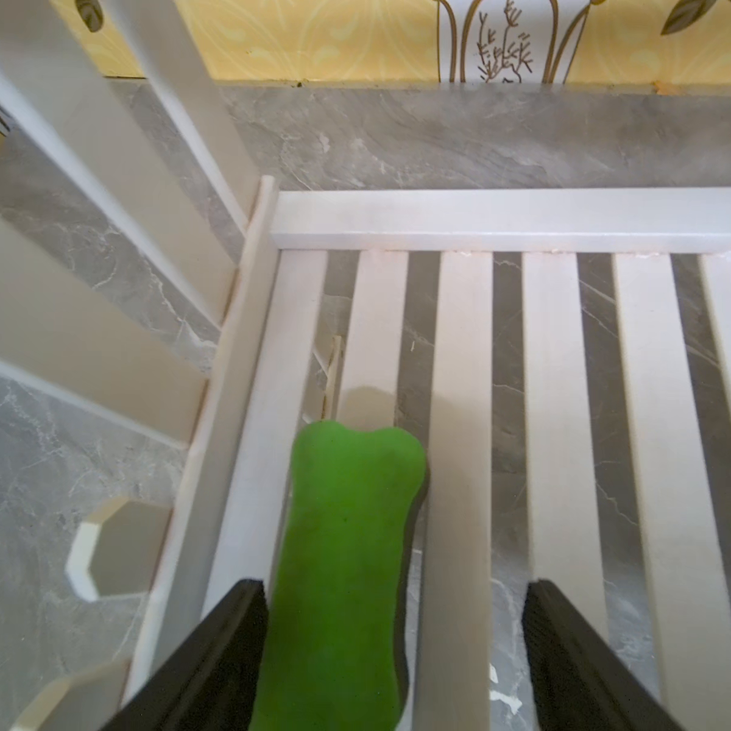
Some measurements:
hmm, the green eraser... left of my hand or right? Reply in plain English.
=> Left!
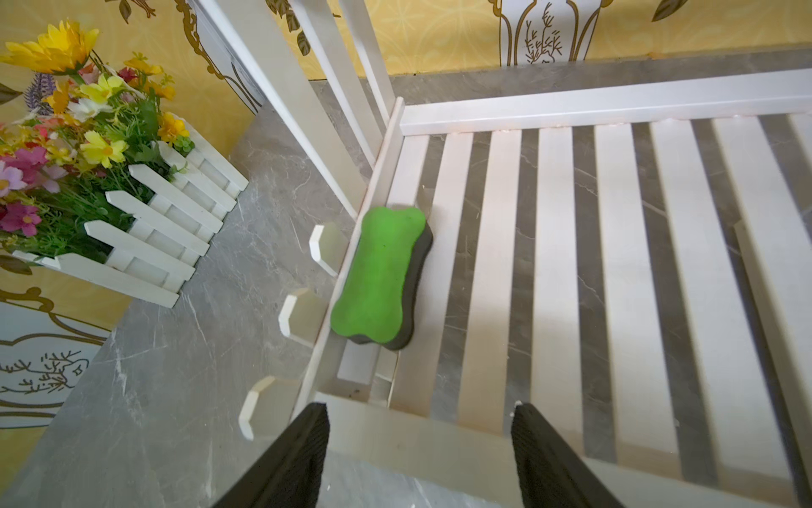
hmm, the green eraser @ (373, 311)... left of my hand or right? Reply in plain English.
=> Left!
